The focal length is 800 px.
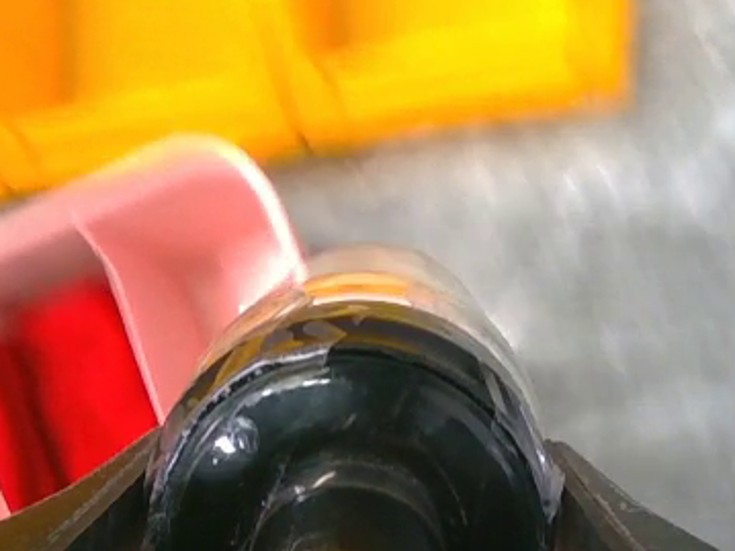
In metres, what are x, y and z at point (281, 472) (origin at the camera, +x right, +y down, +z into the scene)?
(-0.011, 0.026, 0.105)

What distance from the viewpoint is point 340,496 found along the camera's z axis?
94 mm

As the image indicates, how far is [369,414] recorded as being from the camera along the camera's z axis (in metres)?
0.106

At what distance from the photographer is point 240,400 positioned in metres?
0.108

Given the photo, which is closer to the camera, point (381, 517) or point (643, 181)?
point (381, 517)

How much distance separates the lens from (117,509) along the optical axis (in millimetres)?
105

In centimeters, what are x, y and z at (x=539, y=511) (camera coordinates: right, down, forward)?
(2.4, 3.3, 10.9)

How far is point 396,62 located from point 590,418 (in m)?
0.150

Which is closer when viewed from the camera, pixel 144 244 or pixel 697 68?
pixel 144 244

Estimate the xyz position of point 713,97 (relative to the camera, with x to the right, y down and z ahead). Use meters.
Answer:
(0.135, -0.069, 0.314)

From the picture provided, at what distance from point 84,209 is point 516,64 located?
0.512 feet

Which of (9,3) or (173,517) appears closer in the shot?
(173,517)

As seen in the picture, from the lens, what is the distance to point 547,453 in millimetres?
118

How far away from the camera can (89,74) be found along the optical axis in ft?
1.204

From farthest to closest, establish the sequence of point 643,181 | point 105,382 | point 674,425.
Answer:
point 643,181, point 674,425, point 105,382

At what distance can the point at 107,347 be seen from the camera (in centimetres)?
27.3

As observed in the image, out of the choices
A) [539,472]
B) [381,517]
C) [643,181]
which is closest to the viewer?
[381,517]

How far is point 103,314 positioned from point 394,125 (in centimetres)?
12.7

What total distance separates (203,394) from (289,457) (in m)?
0.016

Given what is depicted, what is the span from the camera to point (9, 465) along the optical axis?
0.260 m

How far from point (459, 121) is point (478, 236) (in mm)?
45

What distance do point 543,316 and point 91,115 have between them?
0.189 meters

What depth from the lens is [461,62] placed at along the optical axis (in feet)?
0.958
